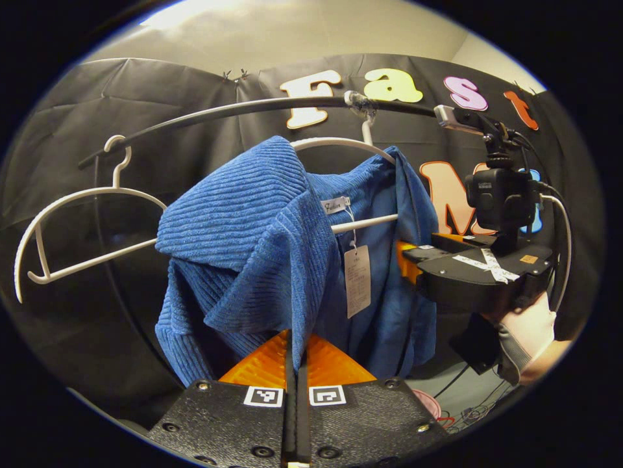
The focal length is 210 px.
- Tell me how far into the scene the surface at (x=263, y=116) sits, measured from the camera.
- 78.9 centimeters.
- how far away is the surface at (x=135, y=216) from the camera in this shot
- 41.1 centimeters.
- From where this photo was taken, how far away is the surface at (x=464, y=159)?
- 51.7 centimeters.
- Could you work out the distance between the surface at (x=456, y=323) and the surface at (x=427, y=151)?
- 76.1 centimeters.
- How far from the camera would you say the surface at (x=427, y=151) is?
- 55.4 centimeters.
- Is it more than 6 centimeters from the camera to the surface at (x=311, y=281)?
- Yes.
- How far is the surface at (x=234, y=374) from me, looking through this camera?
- 7.2 centimeters.
